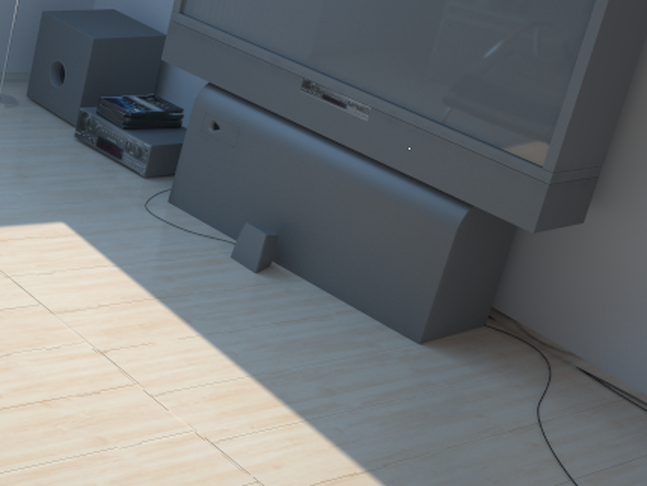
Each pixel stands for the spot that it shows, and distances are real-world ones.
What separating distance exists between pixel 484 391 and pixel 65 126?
233 cm

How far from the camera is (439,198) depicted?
4396mm

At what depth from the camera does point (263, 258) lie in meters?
4.66

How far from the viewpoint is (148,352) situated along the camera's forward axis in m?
3.87

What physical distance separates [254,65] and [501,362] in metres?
1.35

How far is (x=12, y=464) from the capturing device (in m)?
3.14

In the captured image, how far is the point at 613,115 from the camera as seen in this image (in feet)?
14.0

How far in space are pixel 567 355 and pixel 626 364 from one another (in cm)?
22

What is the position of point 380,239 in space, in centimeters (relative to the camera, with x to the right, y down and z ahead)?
(19, -1, 451)

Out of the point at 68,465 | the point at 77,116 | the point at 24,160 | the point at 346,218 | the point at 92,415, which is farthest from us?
the point at 77,116

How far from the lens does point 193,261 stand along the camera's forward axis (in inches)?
181

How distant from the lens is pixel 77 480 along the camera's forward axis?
10.3 feet

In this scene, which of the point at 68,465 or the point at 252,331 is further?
the point at 252,331

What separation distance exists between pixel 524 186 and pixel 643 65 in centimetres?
58

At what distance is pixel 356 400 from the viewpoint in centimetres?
395

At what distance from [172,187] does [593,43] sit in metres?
1.77

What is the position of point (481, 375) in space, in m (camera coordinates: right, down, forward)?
(0.49, 0.41, 4.36)

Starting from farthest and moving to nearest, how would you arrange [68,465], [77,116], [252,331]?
[77,116]
[252,331]
[68,465]

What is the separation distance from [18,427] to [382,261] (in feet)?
5.23

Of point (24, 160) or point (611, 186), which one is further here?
point (24, 160)

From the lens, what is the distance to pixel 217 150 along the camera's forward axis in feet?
16.1

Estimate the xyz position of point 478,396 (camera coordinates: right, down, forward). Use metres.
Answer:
(0.46, 0.46, 4.21)

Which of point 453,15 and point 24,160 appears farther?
point 24,160
